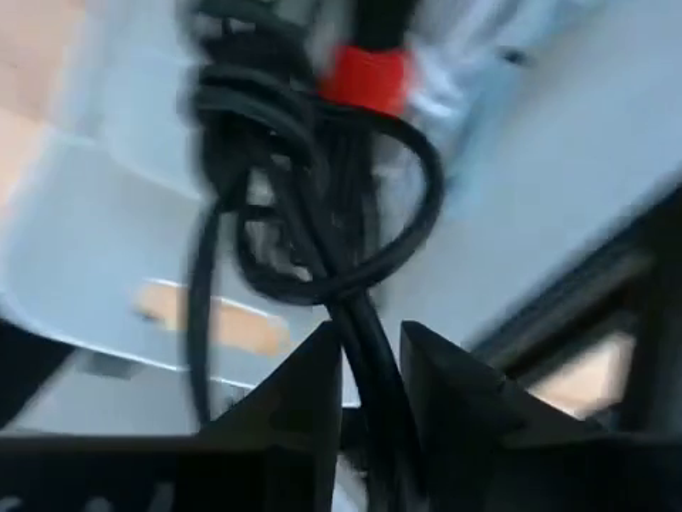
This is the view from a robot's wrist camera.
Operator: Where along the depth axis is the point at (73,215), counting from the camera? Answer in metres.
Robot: approx. 0.194 metres
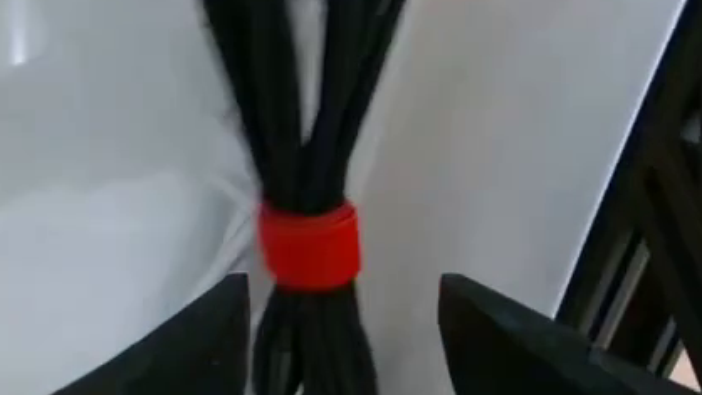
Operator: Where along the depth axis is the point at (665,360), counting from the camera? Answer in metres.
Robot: approx. 0.243 metres
